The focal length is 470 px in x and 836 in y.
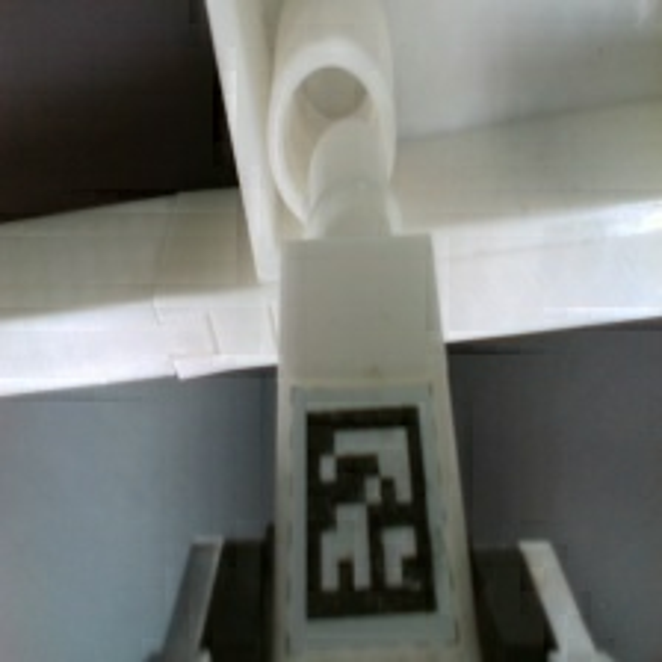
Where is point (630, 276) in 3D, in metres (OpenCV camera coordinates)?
(0.088, -0.008, 0.139)

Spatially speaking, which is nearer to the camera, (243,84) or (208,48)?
(243,84)

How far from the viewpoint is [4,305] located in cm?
15.5

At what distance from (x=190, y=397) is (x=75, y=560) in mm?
124

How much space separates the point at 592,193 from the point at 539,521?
146 millimetres

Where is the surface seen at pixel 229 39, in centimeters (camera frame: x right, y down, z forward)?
(-2.6, -3.9, 11.4)

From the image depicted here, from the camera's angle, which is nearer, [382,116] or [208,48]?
[382,116]

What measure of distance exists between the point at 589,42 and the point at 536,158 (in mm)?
25

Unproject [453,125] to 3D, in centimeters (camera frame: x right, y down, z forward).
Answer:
(3.8, -3.6, 15.1)

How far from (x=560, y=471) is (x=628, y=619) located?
0.117m

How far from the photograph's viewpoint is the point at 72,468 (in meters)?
0.238

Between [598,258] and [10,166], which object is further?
[10,166]

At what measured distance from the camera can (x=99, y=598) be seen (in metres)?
0.297

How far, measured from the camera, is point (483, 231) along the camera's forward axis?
13.5 centimetres

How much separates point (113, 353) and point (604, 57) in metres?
0.162

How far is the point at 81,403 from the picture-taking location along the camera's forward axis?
0.707 feet

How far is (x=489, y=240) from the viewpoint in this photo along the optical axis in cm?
13.7

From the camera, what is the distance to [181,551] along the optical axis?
270mm

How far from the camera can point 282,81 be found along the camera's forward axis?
117 mm

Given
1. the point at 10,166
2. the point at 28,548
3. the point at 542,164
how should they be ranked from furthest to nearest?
1. the point at 28,548
2. the point at 10,166
3. the point at 542,164

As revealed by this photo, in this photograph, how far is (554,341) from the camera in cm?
19.3

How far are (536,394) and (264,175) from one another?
14.3cm

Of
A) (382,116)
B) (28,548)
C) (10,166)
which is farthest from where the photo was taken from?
(28,548)
